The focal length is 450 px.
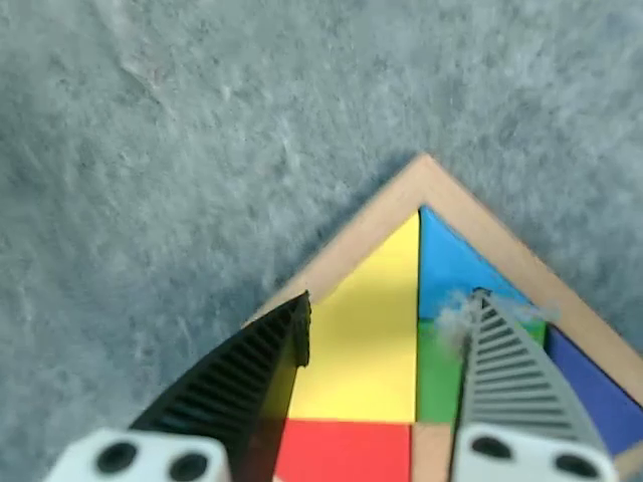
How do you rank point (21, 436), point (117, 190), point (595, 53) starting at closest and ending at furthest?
1. point (595, 53)
2. point (117, 190)
3. point (21, 436)

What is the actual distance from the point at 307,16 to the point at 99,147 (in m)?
0.070

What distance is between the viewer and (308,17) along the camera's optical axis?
0.117 metres

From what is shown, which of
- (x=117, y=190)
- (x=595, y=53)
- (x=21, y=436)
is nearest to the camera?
(x=595, y=53)

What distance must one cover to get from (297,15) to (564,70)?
6.9 centimetres

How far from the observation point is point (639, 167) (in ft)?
0.393

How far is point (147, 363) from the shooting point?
15.6 centimetres

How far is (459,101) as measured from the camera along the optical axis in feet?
0.392

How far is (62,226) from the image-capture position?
0.143m

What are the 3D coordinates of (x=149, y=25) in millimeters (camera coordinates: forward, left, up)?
(121, 46, 57)

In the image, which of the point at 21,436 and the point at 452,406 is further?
the point at 21,436

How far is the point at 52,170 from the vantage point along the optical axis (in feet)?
0.449

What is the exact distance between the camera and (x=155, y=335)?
15.2 centimetres

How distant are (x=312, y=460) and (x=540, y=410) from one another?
91 millimetres

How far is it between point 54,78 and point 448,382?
5.64 inches

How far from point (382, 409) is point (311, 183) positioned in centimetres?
7.3

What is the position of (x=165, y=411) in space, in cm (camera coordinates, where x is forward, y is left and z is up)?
(8.6, 2.9, -3.2)

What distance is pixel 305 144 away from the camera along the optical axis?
0.127 m

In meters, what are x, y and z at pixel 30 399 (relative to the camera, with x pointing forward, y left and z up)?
(0.166, 0.106, -0.058)

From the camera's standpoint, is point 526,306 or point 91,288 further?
point 91,288

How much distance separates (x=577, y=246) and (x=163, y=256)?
0.401 ft

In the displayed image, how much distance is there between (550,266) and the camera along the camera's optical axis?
0.429 feet
